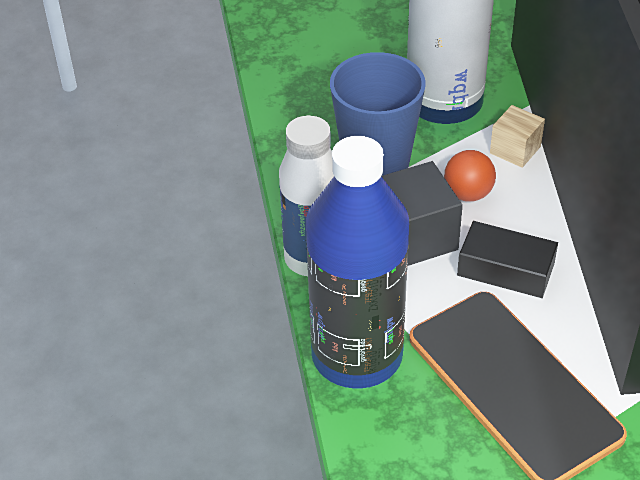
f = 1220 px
The spot at x=523, y=148 is how far from the camera? Tell me briefly. Approximately 96.0 centimeters.
Estimate the distance from the camera to the bottle @ x=357, y=269. Tell me briefly. The camera is 74.2 centimeters from the bottle @ x=357, y=269.
Is the camera closer to the spot at x=532, y=103 than to the phone @ x=517, y=388? no
Which has the larger distance to the camera, the spot at x=492, y=345 or the spot at x=125, y=110? Tell me briefly. The spot at x=125, y=110 is deeper.
If I drew a straight line from the bottle @ x=357, y=269 to the phone @ x=517, y=388, how long would it be? Tell me briefly. approx 15.6 centimeters
